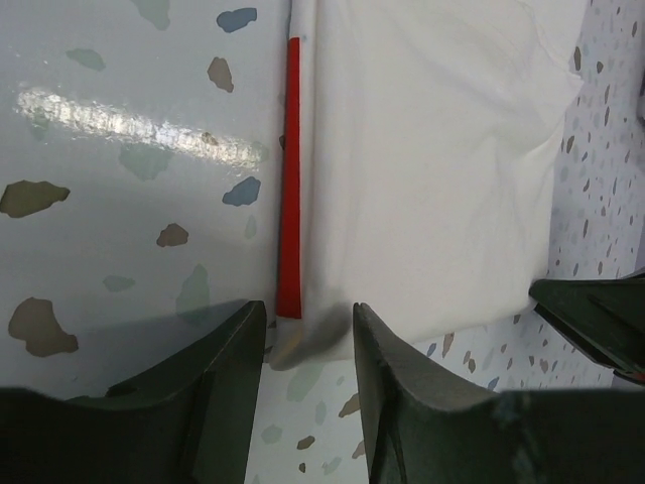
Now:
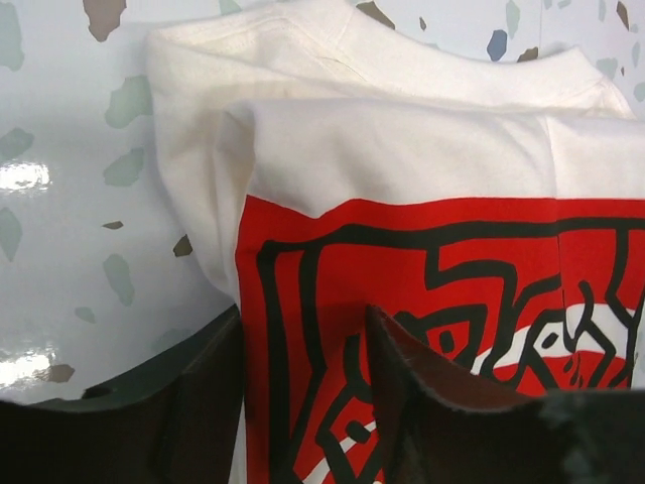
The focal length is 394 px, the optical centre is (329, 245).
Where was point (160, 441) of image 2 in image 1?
on the gripper
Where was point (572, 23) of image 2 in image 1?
out of view
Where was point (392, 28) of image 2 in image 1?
out of view
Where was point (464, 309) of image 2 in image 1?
out of view
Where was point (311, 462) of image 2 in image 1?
out of view
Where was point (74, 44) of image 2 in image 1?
out of view
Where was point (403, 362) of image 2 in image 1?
on the gripper
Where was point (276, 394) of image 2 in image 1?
out of view
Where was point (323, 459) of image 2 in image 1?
out of view
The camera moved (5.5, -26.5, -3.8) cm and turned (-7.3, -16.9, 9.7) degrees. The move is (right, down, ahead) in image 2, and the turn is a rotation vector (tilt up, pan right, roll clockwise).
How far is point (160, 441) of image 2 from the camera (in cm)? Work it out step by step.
Match in image 1: it moves with the camera, so can't triangulate
Depth ≈ 6.2 cm
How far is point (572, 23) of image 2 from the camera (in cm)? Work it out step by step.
Match in image 1: out of view, so can't triangulate
Depth ≈ 20.8 cm
